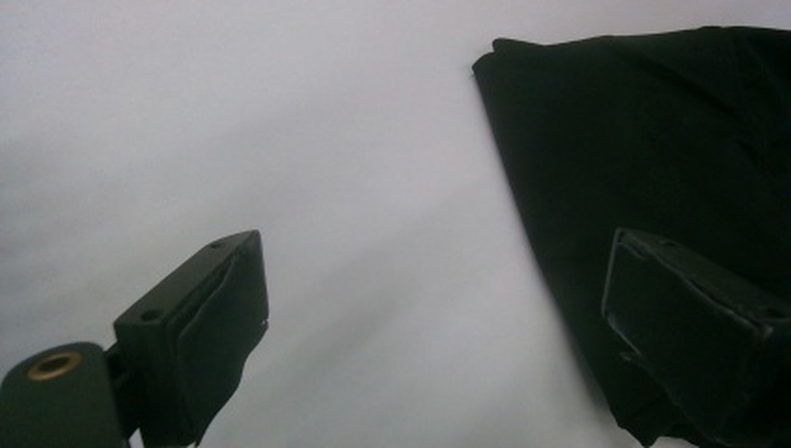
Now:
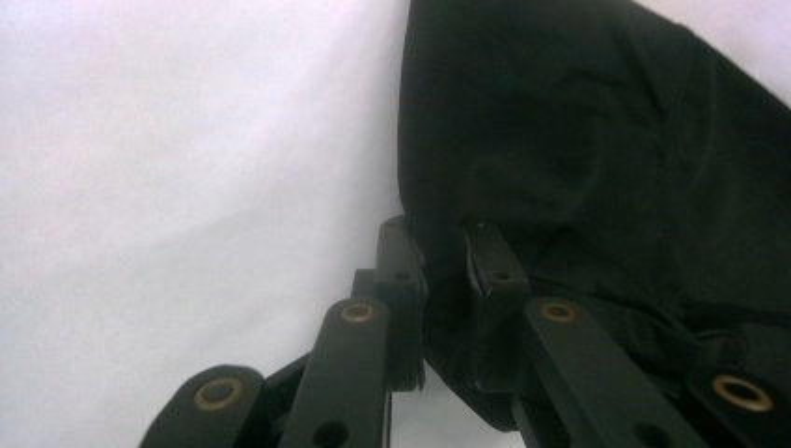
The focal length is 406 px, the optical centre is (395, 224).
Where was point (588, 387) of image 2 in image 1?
on the gripper
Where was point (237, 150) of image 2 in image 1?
[345, 264]
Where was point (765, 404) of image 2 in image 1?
on the gripper
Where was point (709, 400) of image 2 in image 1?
on the gripper
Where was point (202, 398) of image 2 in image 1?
on the gripper
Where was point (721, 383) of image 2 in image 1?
on the gripper
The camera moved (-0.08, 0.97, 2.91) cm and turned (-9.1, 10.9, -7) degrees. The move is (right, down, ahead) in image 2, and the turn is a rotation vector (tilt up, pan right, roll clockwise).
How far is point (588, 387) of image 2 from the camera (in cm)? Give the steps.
Match in image 1: it moves with the camera, so can't triangulate
Depth ~ 5.6 cm
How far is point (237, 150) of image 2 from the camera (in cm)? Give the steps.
Match in image 1: (345, 264)
Lens distortion: small
Corrected for the turn = (345, 264) rotated by (9.1, -10.9, 7) degrees = (263, 188)
Parallax in y = 188 - 150 = 38 px
Pixels from centre = 188 - 224 = -36 px
Depth = (focal length * move down - pixels from centre * move ahead) / parallax = (406 * 0.97 - (-36) * 2.91) / 38 = (393.82 - (-104.76)) / 38 = 498.58 / 38 = 13.1 cm
